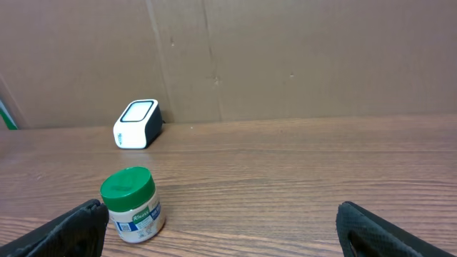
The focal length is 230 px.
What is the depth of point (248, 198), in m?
0.367
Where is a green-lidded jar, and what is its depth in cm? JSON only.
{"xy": [127, 188], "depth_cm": 29.2}
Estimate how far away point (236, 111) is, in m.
0.648
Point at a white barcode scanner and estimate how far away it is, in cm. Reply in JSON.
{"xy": [137, 128], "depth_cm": 55.6}
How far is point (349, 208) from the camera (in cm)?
8.6
